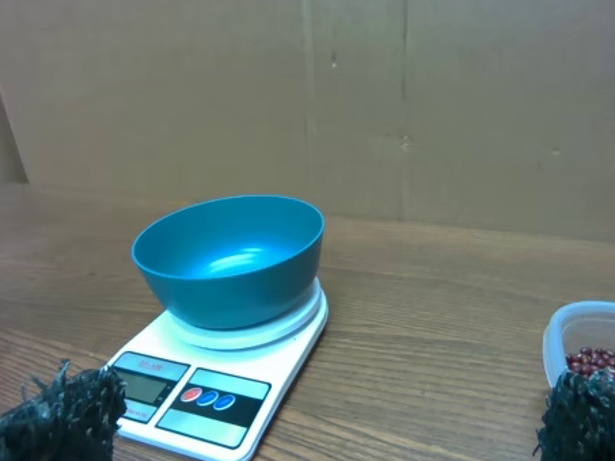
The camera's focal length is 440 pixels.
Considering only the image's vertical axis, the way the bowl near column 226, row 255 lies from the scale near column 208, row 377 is up.
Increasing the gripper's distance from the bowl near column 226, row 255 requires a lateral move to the right.
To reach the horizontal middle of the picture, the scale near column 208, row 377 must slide right.
